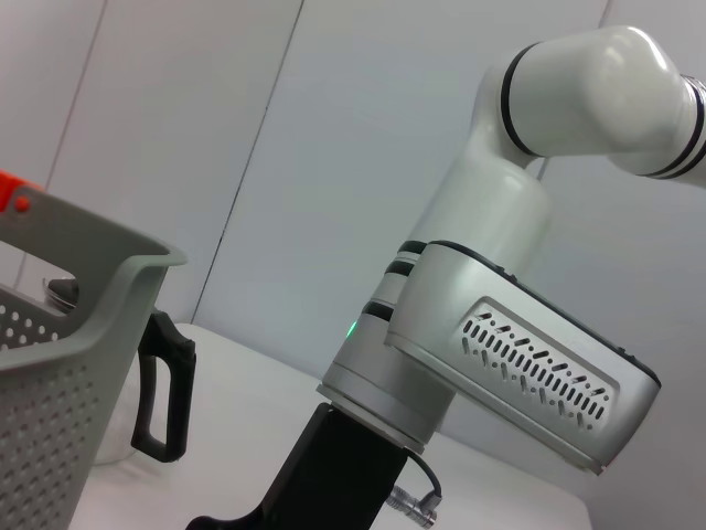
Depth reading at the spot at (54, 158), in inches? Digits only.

23.8

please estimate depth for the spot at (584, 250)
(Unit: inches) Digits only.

34.0

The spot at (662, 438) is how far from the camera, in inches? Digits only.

33.3

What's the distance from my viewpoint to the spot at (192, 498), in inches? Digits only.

20.3

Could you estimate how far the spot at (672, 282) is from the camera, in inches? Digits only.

33.0

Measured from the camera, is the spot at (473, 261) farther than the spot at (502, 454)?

no

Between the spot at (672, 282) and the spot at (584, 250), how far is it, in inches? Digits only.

4.3

